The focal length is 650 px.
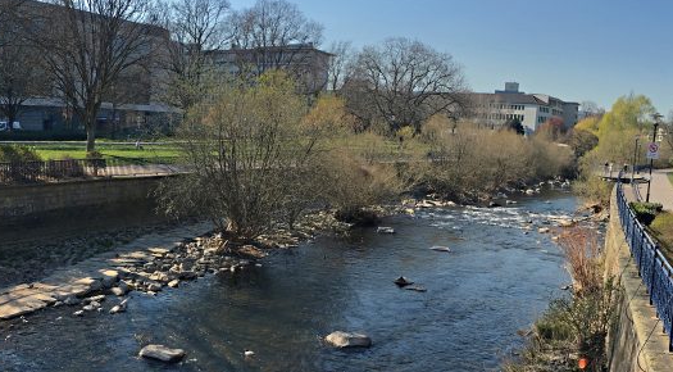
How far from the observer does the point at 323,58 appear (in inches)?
2967

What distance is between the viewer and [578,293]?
13994 mm

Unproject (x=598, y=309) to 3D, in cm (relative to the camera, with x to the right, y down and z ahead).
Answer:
(512, 243, 1205)

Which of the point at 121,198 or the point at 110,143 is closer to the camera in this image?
the point at 121,198

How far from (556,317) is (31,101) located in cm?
6976

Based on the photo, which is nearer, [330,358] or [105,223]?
[330,358]

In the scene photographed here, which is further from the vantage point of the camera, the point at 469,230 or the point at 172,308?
the point at 469,230

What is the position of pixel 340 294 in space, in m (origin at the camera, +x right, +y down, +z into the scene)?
(0.19, 2.88, 17.52)

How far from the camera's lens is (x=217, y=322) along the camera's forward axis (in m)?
15.2

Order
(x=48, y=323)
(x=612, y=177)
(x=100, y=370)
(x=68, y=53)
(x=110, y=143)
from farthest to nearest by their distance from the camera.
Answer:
(x=110, y=143), (x=612, y=177), (x=68, y=53), (x=48, y=323), (x=100, y=370)

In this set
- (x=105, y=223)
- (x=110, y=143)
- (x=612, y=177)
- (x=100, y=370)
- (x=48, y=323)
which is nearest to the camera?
(x=100, y=370)

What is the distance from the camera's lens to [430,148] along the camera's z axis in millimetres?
42149

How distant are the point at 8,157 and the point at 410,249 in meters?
14.9

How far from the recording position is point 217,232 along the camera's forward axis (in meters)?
25.2

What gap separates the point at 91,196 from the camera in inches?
1048

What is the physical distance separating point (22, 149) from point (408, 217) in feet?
53.7

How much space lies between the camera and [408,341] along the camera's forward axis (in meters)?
13.5

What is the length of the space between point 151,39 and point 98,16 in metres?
7.84

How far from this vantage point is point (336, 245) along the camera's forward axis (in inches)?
964

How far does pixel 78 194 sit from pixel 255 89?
7.99 m

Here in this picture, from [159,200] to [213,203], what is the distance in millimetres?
3039

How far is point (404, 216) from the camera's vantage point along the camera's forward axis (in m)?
32.8

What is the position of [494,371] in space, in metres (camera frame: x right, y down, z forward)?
(2.90, 3.40, 11.57)
